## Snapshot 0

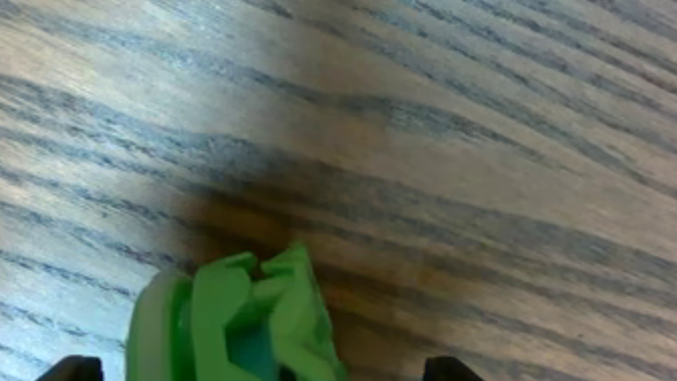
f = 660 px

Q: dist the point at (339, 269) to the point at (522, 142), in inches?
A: 1.4 inches
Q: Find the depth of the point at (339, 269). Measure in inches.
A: 4.5 inches
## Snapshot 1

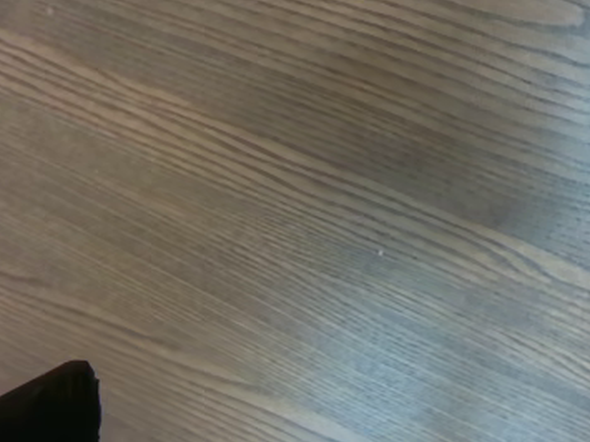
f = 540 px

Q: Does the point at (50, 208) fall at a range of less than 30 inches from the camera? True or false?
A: true
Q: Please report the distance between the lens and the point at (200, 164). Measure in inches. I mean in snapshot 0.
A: 4.2 inches
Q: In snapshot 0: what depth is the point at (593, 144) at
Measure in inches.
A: 4.3 inches
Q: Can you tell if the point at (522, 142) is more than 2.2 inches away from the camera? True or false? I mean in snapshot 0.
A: true
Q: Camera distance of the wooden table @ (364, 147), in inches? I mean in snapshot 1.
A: 12.0 inches
